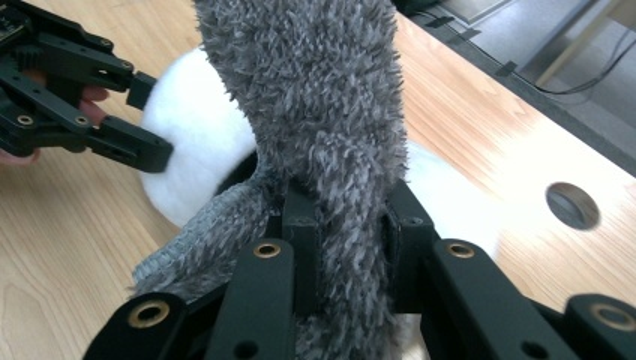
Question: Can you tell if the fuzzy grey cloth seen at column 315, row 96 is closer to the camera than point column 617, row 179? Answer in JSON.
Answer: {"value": true}

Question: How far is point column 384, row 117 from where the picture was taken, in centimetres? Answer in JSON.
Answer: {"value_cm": 8.7}

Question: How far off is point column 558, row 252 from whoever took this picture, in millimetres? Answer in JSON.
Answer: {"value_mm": 271}

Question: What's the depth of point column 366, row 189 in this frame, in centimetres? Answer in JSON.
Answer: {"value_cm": 8.2}

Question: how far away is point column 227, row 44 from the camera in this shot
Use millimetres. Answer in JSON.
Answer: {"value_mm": 88}

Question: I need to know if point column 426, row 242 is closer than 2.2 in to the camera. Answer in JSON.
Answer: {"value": false}

